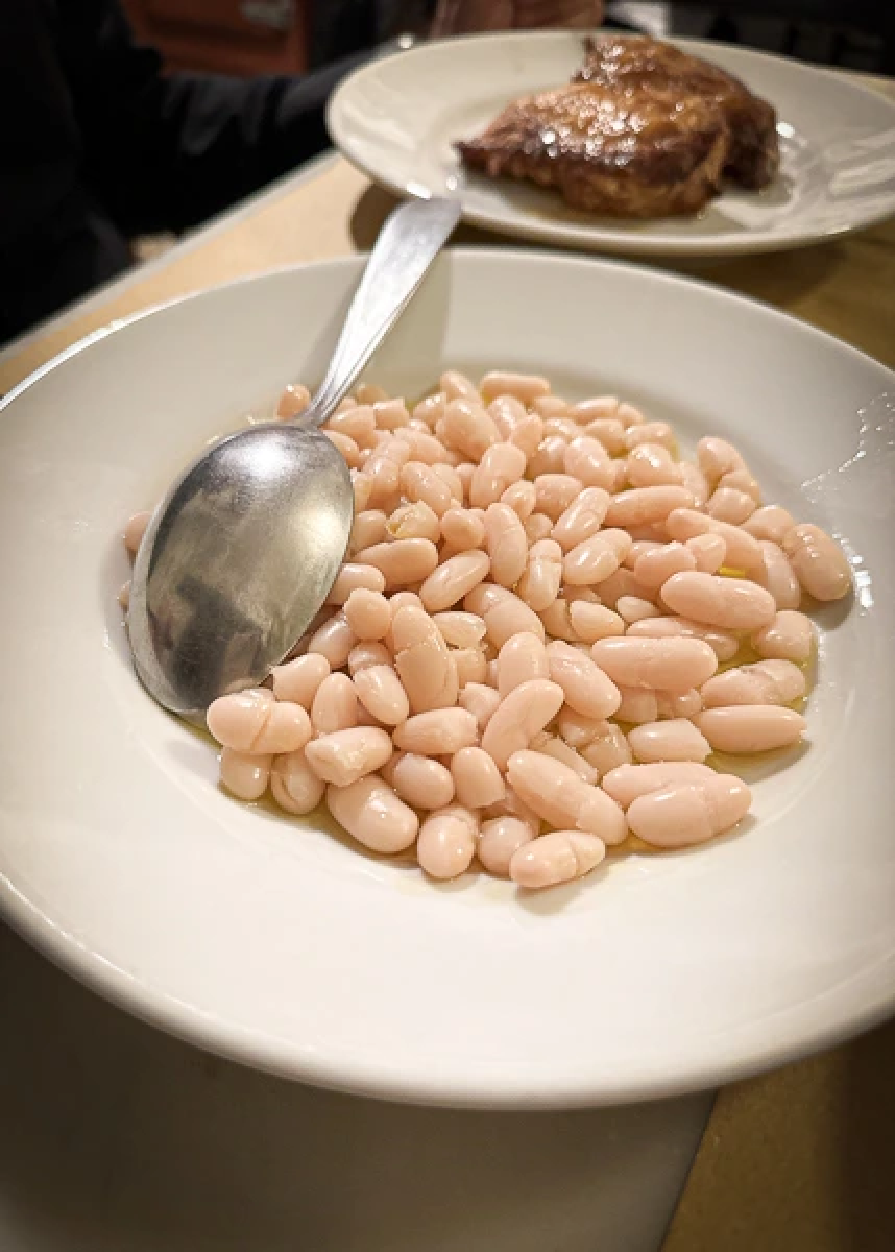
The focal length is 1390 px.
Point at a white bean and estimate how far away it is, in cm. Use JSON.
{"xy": [555, 858], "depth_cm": 25.9}
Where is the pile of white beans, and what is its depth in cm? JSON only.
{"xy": [533, 635], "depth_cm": 30.2}
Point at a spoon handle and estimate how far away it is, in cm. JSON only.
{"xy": [384, 295], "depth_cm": 37.7}
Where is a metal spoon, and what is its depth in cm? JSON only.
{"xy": [265, 510], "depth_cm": 31.6}
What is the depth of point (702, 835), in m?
0.267
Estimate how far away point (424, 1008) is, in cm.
23.2
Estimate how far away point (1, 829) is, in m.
0.244
